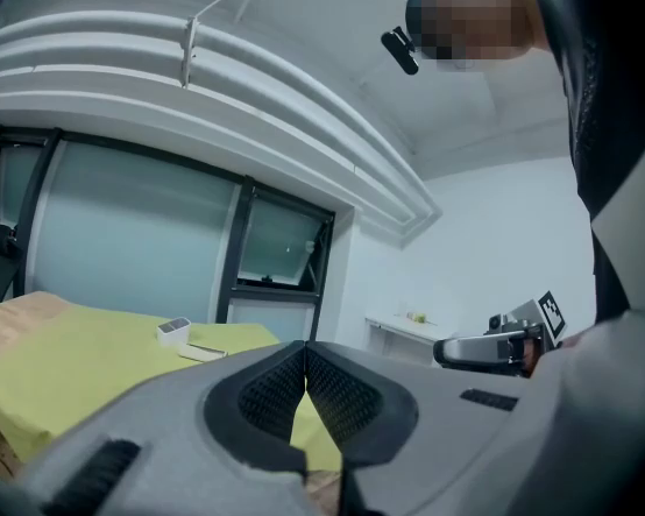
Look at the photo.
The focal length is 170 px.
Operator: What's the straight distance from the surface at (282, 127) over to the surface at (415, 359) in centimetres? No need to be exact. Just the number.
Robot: 247
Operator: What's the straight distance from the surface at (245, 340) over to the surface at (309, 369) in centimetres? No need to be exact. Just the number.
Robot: 82
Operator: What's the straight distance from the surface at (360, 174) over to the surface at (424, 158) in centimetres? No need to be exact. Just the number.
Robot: 146
